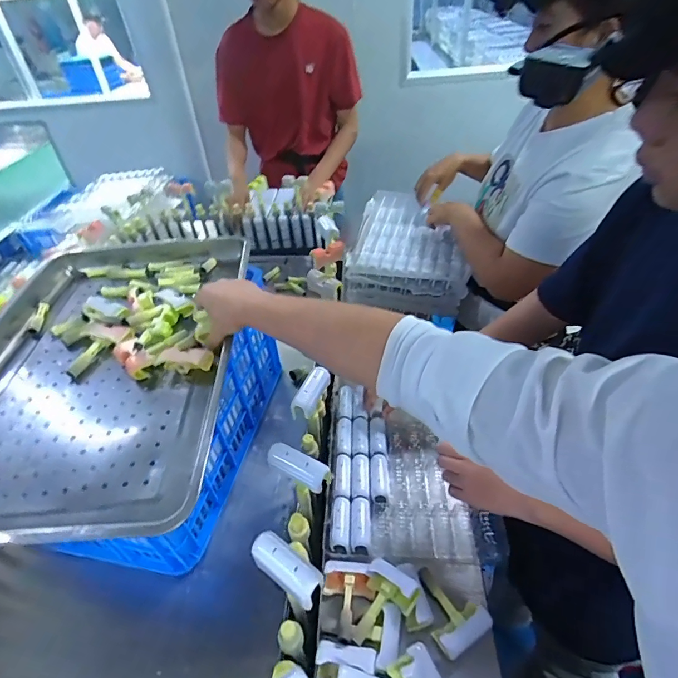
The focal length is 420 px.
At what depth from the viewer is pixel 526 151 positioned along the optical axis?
0.870 metres

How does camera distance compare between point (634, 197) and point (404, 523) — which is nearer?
point (634, 197)

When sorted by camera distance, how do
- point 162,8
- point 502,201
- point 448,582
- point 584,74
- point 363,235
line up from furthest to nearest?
point 162,8, point 363,235, point 502,201, point 448,582, point 584,74

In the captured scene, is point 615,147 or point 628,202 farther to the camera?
point 615,147

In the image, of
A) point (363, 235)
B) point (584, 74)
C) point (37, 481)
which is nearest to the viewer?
point (584, 74)

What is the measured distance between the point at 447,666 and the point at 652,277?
0.614m

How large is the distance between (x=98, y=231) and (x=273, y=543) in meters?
0.936

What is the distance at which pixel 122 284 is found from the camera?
0.799m

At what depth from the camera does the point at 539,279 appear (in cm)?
80.6

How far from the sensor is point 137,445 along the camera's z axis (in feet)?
1.705

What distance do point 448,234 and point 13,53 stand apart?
6.568 ft

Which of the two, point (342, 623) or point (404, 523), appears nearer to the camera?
point (342, 623)

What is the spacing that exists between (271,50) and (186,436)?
1264 mm

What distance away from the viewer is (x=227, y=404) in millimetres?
743

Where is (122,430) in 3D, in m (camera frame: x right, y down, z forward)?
(-0.280, 0.117, 0.540)

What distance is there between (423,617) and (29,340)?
0.737 metres

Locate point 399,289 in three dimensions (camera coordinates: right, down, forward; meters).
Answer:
(0.142, -0.114, 0.972)

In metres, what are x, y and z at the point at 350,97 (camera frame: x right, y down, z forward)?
(0.035, -0.750, 1.299)

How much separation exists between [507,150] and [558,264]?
12.36 inches

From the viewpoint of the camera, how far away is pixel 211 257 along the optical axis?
0.834 metres

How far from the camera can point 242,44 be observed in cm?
129.0

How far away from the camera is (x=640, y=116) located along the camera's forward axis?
0.328 metres

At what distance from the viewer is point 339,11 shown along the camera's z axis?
205.9cm
